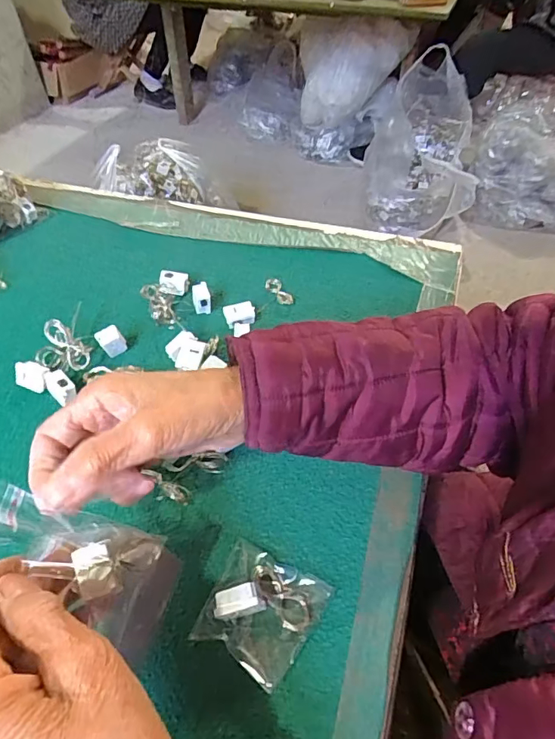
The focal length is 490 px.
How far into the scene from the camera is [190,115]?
7.033 ft

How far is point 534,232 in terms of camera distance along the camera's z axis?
1.481m

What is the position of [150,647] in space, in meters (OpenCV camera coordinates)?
(-0.073, 0.160, 0.278)

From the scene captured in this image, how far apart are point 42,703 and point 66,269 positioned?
17.16 inches

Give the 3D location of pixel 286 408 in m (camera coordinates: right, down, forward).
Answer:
(0.005, 0.022, 0.274)

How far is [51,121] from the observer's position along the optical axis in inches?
84.25

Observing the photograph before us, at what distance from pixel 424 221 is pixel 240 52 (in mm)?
1519

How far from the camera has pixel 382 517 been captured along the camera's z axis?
32.8cm

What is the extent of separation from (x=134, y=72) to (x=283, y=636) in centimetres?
274.9

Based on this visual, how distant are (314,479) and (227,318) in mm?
179

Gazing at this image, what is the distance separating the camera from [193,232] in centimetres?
56.3

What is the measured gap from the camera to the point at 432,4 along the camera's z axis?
141.2 cm

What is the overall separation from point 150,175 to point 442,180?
79.3 centimetres

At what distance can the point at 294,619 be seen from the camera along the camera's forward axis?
0.920 ft

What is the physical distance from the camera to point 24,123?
205.4cm

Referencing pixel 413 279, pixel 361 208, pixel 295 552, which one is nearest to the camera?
pixel 295 552

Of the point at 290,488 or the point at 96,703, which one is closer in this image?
the point at 96,703

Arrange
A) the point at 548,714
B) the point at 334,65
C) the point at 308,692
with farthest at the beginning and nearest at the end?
the point at 334,65
the point at 308,692
the point at 548,714

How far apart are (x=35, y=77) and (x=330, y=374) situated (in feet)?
8.200

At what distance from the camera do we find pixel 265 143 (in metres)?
1.999

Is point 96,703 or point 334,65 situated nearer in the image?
point 96,703

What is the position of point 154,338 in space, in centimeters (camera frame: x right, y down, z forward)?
(-11.3, -2.8, 44.8)
